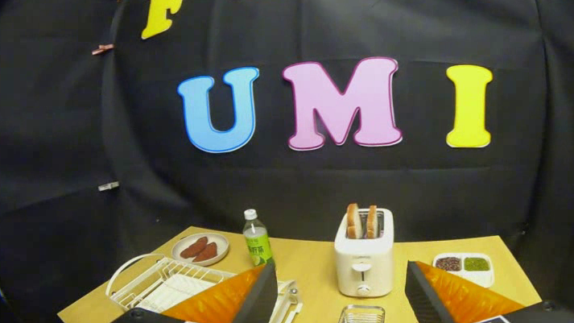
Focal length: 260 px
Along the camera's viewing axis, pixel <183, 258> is 73 centimeters out.
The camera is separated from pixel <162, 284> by 59 centimeters.
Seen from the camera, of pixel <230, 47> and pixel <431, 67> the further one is pixel <230, 47>.
